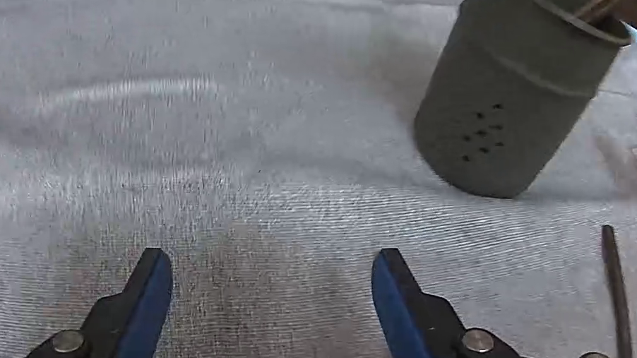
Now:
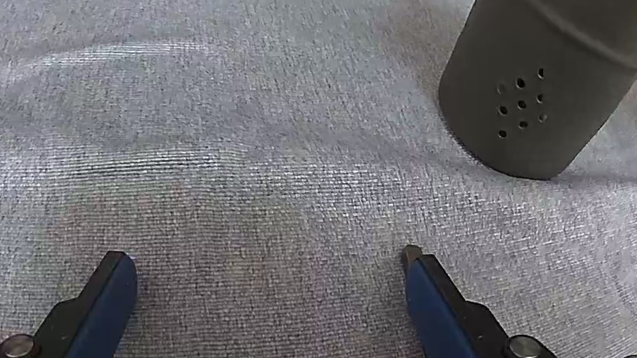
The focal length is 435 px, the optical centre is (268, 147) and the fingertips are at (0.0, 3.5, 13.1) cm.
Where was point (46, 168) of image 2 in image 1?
[83, 185]
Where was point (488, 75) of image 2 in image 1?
[453, 109]
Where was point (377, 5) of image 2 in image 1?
[362, 48]
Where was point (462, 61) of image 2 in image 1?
[434, 98]
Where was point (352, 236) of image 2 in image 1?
[338, 243]
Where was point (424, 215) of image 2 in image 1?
[399, 227]
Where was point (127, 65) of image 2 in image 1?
[147, 99]
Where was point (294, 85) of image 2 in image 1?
[290, 118]
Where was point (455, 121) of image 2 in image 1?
[427, 148]
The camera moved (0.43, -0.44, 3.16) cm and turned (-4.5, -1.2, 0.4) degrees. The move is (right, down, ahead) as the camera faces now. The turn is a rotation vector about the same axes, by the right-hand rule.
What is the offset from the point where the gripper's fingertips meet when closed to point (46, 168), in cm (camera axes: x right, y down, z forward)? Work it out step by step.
Match in image 1: (83, 185)
Lens distortion: too large to triangulate
Depth ≈ 13.8 cm
Right of the camera ≈ -7.8 cm
Down from the camera ≈ 0.7 cm
Offset = (right, down, depth) - fingertips = (-7.8, 0.7, 13.8) - (0.0, 3.5, 13.1) = (-7.8, -2.8, 0.7) cm
Between the fingers? no
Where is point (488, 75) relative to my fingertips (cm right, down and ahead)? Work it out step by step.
Match in image 1: (453, 109)
Lens distortion: too large to triangulate
Depth ≈ 14.4 cm
Right of the camera ≈ 8.1 cm
Down from the camera ≈ -2.6 cm
Offset = (right, down, depth) - fingertips = (8.1, -2.6, 14.4) - (0.0, 3.5, 13.1) = (8.1, -6.1, 1.3) cm
Between the fingers? no
